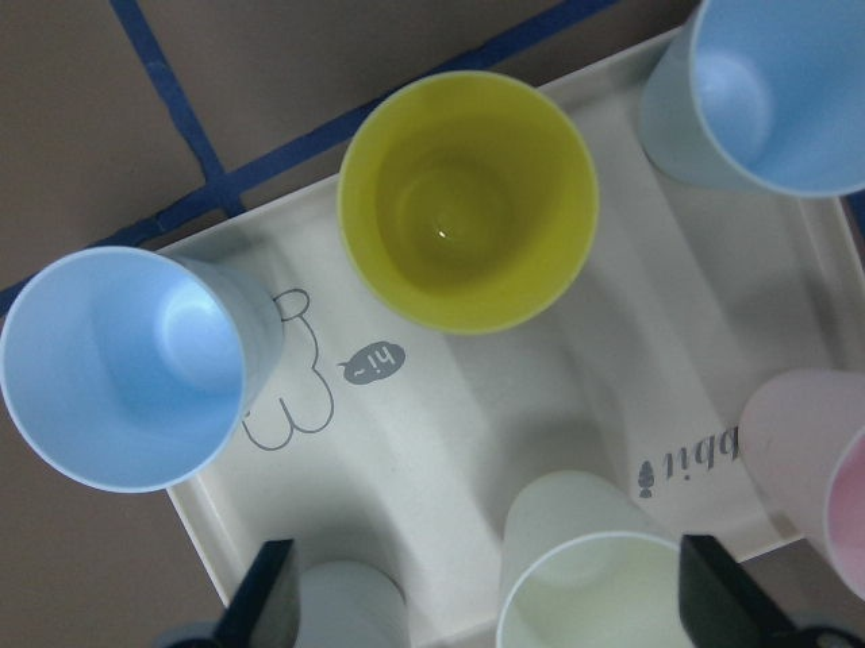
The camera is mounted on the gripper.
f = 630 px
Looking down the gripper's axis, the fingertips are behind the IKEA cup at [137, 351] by 3 in.
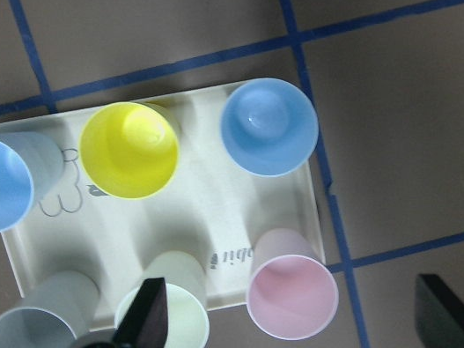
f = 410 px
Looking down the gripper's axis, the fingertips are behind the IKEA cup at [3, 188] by 7 in.
